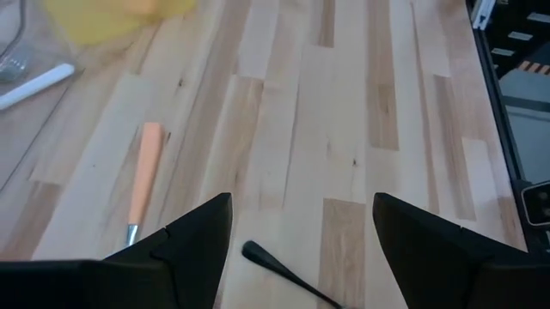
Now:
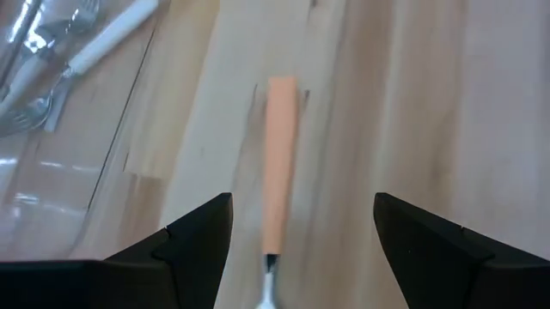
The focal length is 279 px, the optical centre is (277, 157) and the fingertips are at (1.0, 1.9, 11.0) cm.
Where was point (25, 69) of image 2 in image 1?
out of view
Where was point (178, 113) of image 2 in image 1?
[79, 142]
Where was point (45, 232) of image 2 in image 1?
out of view
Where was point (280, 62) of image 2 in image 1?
[155, 114]
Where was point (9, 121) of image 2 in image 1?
out of view
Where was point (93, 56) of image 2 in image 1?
[16, 97]
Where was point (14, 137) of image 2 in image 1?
out of view
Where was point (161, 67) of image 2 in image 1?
[70, 112]
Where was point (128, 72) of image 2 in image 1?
[42, 112]
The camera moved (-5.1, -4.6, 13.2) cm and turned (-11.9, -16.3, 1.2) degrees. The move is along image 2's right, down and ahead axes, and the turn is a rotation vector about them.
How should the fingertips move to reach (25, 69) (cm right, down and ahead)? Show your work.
Match in image 1: out of view, so can't triangulate
Depth by eye ≈ 21.0 cm
Right of the camera ≈ -19.2 cm
Down from the camera ≈ -6.7 cm
Offset = (right, down, depth) − fingertips = (-19.2, -6.7, 21.0) − (1.0, 1.9, 11.0) = (-20.2, -8.6, 10.0) cm
Between the fingers? no
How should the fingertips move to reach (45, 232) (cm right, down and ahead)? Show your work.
Match in image 1: out of view, so can't triangulate
Depth by eye ≈ 19.7 cm
Right of the camera ≈ -16.6 cm
Down from the camera ≈ 5.4 cm
Offset = (right, down, depth) − fingertips = (-16.6, 5.4, 19.7) − (1.0, 1.9, 11.0) = (-17.6, 3.5, 8.7) cm
Between the fingers? no
